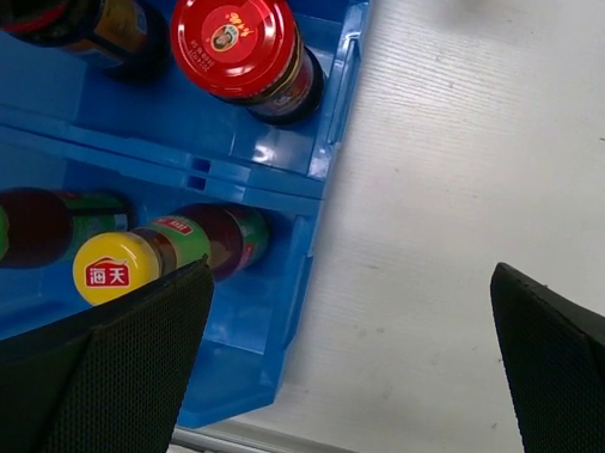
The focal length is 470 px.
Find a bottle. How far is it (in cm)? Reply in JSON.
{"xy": [38, 227], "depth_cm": 28.0}
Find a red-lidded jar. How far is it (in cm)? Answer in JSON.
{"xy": [234, 34], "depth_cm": 24.1}
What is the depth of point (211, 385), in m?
0.320
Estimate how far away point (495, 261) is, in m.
0.379
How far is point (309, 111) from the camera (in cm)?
35.6
